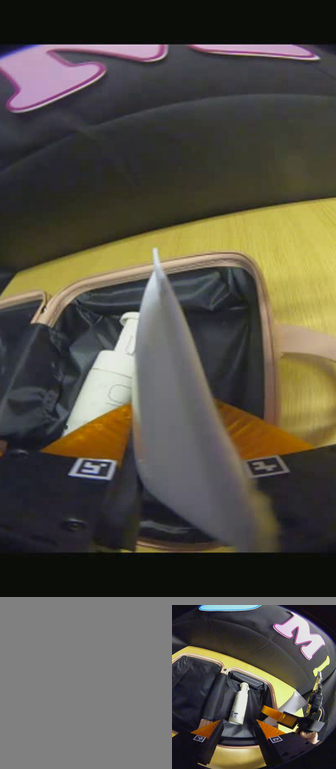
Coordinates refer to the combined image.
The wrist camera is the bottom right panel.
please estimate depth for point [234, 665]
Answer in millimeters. 424
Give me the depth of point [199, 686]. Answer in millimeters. 177
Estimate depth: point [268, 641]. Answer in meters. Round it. 0.30
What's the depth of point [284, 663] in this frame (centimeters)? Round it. 44
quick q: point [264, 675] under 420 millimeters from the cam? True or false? false
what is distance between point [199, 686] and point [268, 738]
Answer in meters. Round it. 0.23
